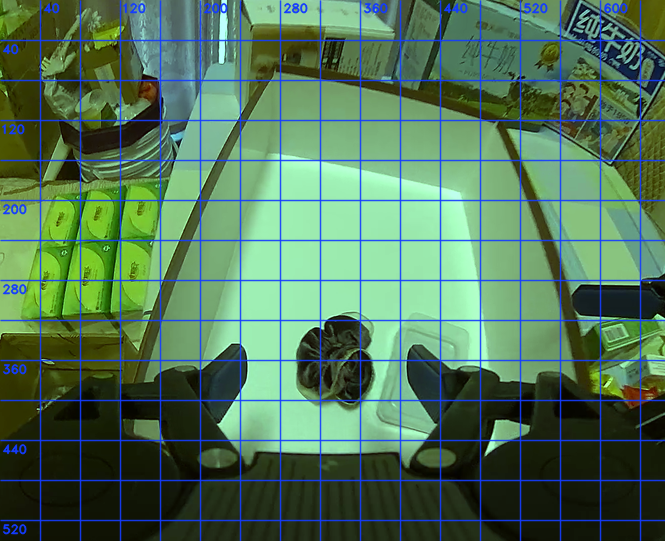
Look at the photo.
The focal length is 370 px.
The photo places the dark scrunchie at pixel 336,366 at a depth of 23.3 cm.
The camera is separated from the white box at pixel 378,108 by 34.1 cm.
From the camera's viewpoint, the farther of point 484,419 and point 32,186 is point 32,186.
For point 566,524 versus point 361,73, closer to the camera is point 566,524.
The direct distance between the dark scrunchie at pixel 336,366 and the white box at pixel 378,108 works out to 24.9 cm.
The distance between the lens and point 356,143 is 37.7 cm.
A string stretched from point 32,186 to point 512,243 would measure 92.0 cm.
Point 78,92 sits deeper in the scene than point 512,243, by 38.2 cm.
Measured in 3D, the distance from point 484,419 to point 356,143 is 34.7 cm.
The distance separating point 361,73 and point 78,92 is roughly 71.6 cm.
